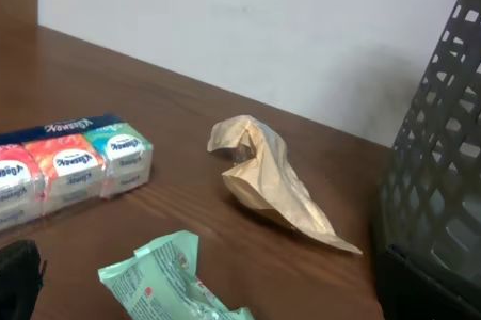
After a horizontal flip of the picture, which one should I tell a viewer is the rightmost, the light green packet located at 153,282 or the tissue pack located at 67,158?
A) the light green packet B) the tissue pack
B
Sorting the light green packet located at 153,282 and the tissue pack by pixel x in ascending order, which comes first, the light green packet located at 153,282 or the tissue pack?
A) the tissue pack B) the light green packet
A
When handing tools across in bottom-to-top image order, which of the tissue pack or the light green packet located at 153,282 passes over first?
A) the light green packet B) the tissue pack
A
